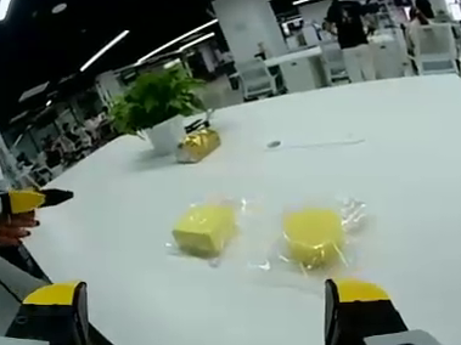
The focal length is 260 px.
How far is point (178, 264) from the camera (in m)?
0.403
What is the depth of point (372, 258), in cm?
25.6
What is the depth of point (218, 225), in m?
0.394
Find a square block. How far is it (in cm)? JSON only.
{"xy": [206, 228], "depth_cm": 39.1}
